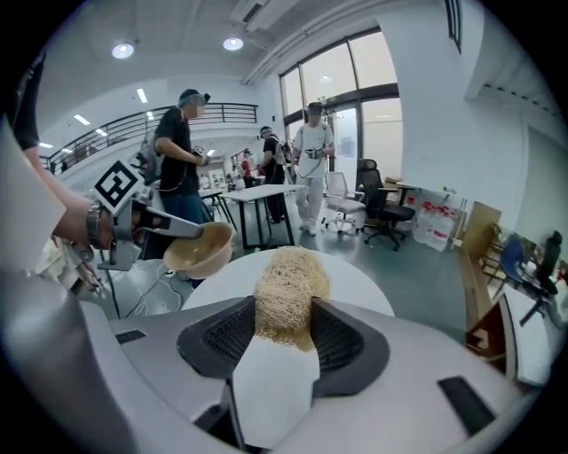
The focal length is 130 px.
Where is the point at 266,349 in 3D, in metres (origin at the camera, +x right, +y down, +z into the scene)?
(-0.034, 0.233, 0.207)

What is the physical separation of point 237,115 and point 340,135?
3.443m

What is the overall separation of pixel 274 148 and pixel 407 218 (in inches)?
79.68

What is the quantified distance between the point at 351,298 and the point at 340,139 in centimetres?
362.2

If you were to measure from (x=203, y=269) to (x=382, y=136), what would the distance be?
3.468 metres

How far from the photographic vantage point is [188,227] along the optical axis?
8.11 inches

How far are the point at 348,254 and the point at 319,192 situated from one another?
881mm

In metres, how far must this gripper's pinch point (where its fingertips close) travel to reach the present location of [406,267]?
1.682

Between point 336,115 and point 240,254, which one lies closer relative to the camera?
point 240,254

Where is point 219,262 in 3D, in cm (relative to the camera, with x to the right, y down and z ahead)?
(-9.9, 4.9, 19.1)

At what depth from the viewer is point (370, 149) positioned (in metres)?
2.345

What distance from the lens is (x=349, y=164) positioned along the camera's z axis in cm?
284.3

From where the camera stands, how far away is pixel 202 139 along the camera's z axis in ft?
10.811

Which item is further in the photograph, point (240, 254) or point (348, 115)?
point (348, 115)

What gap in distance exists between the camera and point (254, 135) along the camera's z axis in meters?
3.998

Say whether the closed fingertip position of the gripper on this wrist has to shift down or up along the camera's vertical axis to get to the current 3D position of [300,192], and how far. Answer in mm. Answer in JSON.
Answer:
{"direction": "up", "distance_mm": 570}

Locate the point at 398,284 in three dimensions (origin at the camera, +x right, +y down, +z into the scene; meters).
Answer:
(1.050, 0.499, 0.963)

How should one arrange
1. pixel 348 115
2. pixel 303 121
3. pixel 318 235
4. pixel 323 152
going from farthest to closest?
pixel 303 121 → pixel 348 115 → pixel 318 235 → pixel 323 152

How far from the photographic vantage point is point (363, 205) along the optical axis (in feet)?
5.824

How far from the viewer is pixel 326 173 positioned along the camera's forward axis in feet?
6.054

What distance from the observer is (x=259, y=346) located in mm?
214

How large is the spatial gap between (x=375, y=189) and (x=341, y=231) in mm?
770

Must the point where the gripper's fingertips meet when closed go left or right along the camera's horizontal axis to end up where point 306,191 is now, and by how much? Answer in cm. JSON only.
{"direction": "right", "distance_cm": 31.1}

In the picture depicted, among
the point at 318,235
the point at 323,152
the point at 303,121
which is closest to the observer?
the point at 323,152

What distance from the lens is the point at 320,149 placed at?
56.21 inches

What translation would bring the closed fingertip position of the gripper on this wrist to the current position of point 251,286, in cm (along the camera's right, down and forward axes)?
(-8.3, 10.2, 23.9)
